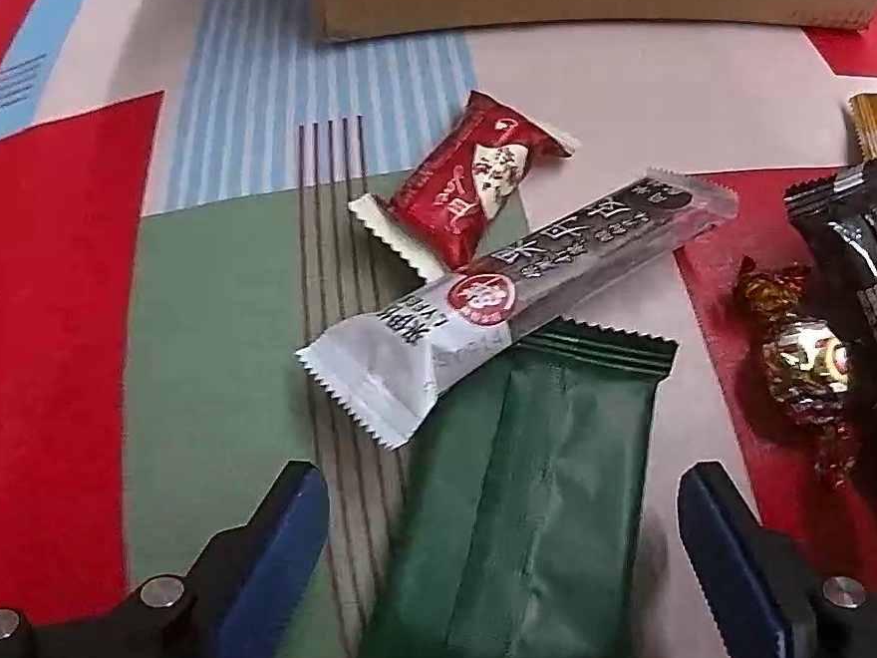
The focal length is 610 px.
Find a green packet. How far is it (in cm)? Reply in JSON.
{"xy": [497, 631], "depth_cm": 10.4}
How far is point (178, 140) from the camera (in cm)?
16.8
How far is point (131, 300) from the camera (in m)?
0.14
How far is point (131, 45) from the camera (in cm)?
18.9
